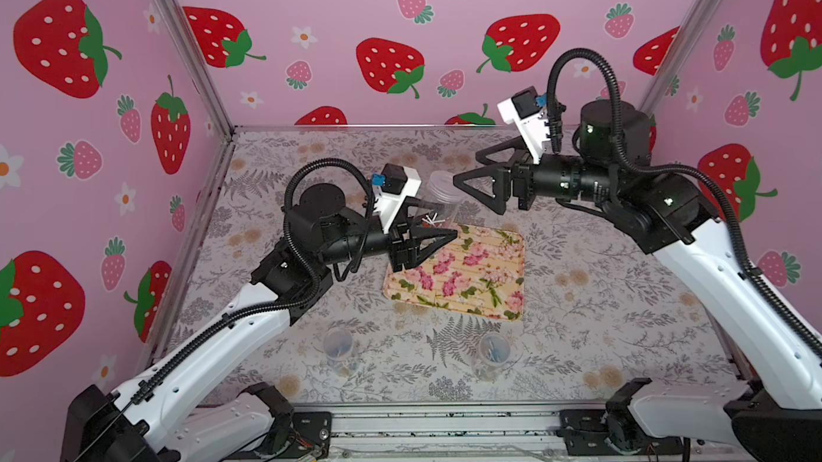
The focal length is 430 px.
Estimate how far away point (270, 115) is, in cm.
124.5
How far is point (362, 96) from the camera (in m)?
1.184
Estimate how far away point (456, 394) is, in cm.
80.0
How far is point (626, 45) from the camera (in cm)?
107.0
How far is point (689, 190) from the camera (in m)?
0.465
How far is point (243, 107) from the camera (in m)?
1.217
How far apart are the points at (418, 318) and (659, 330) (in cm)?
49.2
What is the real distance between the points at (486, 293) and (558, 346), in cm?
17.1
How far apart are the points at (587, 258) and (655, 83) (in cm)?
52.6
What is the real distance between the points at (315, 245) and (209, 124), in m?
0.821
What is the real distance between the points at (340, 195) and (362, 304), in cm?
44.7
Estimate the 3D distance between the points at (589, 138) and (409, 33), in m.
0.664
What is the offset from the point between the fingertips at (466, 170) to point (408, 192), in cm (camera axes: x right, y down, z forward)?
-8.4, 2.9, -4.9
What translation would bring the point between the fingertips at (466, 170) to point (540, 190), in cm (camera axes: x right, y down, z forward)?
8.7, 2.6, -6.5
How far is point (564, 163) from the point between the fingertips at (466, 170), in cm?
13.8
